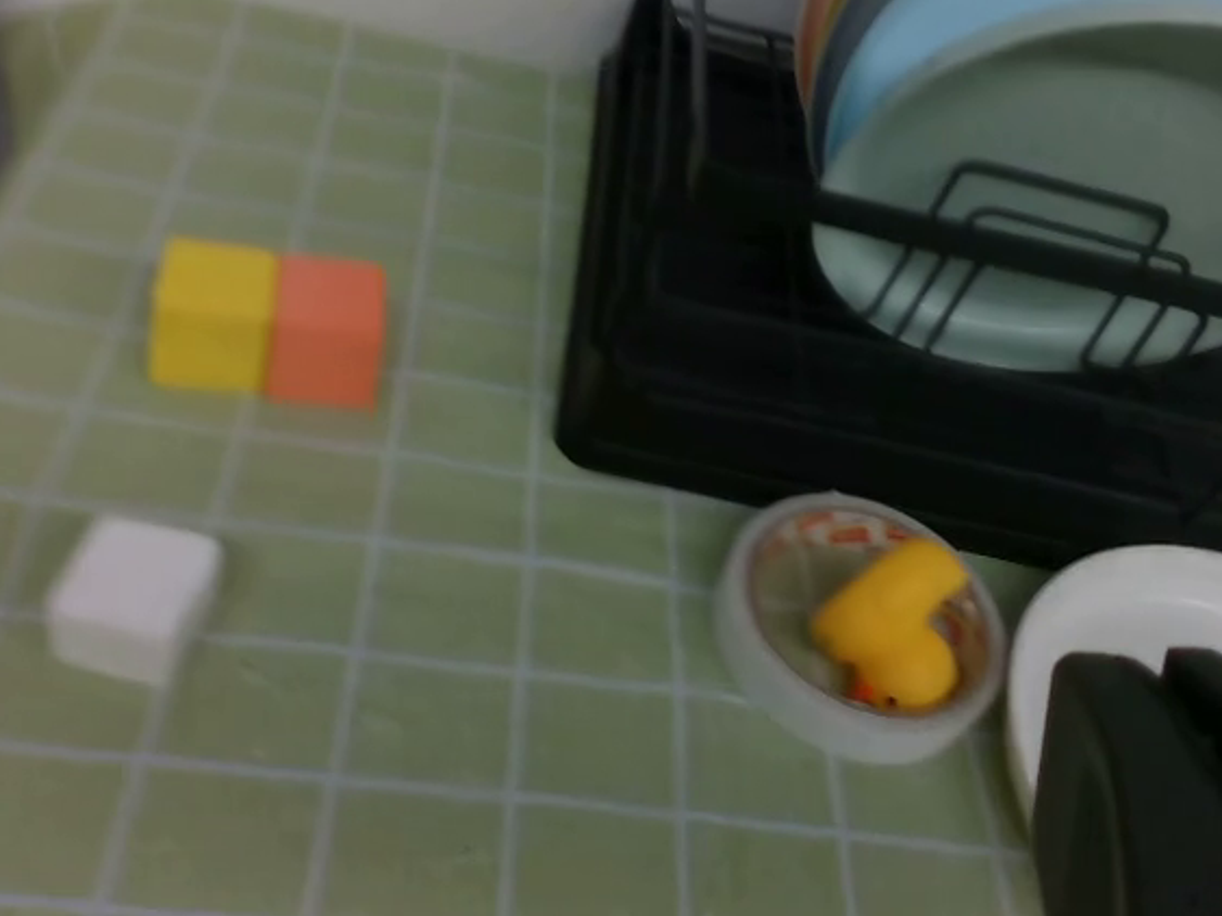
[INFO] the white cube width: 1.6 inches.
